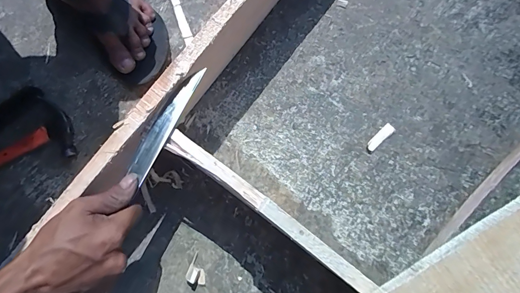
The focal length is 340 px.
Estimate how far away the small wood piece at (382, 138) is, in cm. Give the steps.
Edge pixels: (366, 149), (392, 126)
True span ≈ 5.3 cm
Span in pixels = √((392 − 366)² + (149 − 126)²) = 35 px
Depth = focal length × true span / span in pixels = 340 × 5.3 / 35 = 51.5 cm
